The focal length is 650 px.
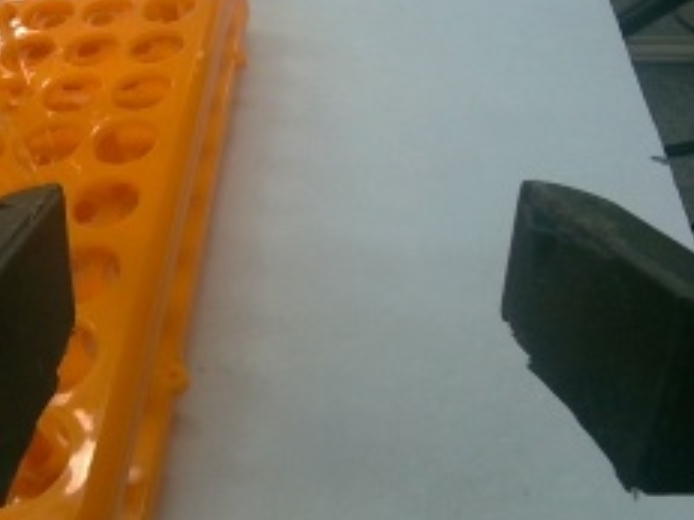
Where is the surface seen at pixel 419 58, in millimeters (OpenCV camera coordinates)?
(29, -83, 273)

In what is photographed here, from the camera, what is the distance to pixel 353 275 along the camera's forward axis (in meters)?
0.206

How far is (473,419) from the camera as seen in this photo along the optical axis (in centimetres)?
17.8

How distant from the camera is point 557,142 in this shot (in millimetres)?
242

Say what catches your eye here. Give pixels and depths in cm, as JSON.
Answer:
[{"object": "orange rack", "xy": [88, 172], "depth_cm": 16.5}]

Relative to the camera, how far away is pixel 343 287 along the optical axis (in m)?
0.203

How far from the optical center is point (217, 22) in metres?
0.214

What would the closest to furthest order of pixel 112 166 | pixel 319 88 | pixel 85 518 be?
pixel 85 518 → pixel 112 166 → pixel 319 88

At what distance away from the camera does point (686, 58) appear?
139.1 centimetres

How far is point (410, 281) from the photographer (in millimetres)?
205

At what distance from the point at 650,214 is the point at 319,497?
0.137m

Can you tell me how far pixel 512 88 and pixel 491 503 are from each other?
0.159 meters

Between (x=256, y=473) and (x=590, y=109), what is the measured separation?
17.8cm

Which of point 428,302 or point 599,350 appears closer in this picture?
point 599,350

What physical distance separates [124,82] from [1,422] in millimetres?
140

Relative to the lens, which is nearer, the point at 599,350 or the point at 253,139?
the point at 599,350

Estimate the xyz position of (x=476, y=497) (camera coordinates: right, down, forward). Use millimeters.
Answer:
(30, 57, 166)

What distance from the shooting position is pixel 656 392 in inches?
3.21
